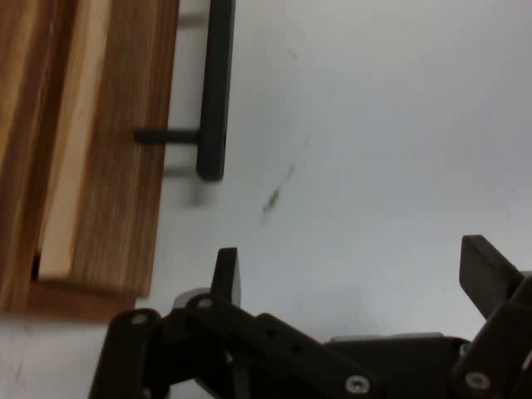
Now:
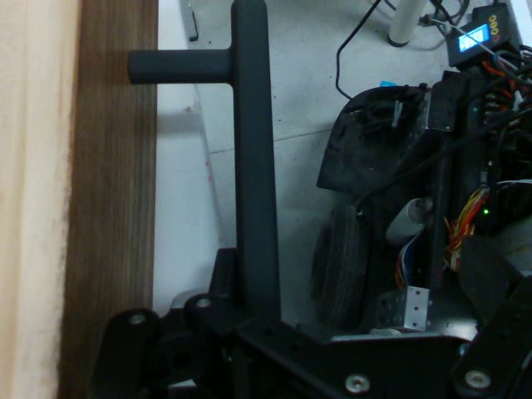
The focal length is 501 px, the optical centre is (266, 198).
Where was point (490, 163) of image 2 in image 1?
out of view
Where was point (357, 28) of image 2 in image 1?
out of view
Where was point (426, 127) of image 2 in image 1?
out of view
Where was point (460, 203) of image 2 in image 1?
out of view
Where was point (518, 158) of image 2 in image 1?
out of view
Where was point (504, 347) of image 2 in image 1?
on the gripper
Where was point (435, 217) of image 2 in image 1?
out of view
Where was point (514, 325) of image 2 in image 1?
on the gripper
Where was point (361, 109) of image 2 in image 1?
out of view
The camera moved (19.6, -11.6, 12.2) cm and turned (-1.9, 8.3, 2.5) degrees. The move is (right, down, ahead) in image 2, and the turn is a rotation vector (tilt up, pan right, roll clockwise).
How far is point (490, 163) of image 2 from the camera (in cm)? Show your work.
Same point in image 1: out of view, so can't triangulate
Depth by eye: about 48.1 cm
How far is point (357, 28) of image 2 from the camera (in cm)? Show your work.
Same point in image 1: out of view, so can't triangulate
Depth by eye: about 84.1 cm
